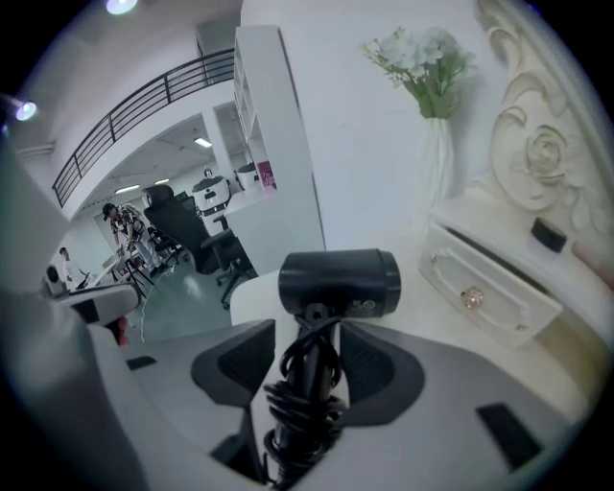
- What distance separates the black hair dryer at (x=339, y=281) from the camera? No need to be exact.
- 133 mm
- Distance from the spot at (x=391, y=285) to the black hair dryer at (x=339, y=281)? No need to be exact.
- 47 mm
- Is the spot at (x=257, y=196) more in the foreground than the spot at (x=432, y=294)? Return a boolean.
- false
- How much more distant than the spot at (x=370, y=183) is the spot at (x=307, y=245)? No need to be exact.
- 676 mm
